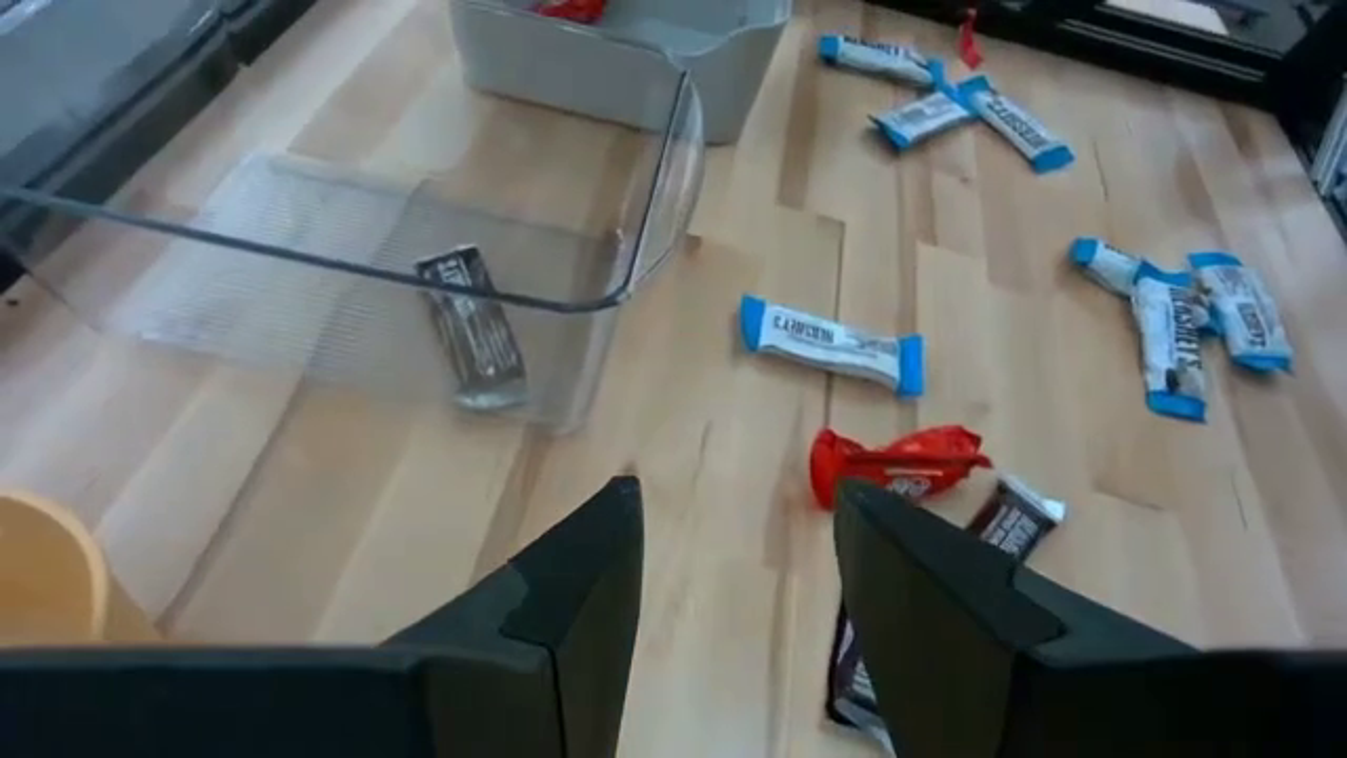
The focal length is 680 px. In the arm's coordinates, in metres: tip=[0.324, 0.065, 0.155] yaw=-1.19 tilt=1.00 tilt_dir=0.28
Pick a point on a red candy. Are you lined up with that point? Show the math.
Red candy: pixel (918, 464)
Spot straight below the gripper: (640, 713)
Gap right in the picture ≈ 0.113 m
Gap up in the picture ≈ 0.098 m
Picture right, in the arm's axes = (cos(yaw), sin(yaw)) = (cos(-1.19), sin(-1.19)) = (0.372, -0.928)
Picture up, in the arm's axes = (-sin(yaw), cos(yaw)) = (0.928, 0.372)
Move = gap right * picture right + gap up * picture up = 0.113 * (0.372, -0.928) + 0.098 * (0.928, 0.372) = (0.133, -0.068) m
New position = tip + move = (0.324, 0.065) + (0.133, -0.068) = (0.457, -0.003) m
Distance to move = sqrt(0.133^2 + (-0.068)^2) = 0.149 m
Lined up (within 0.02 m)? 0.149 >= 0.02, so no
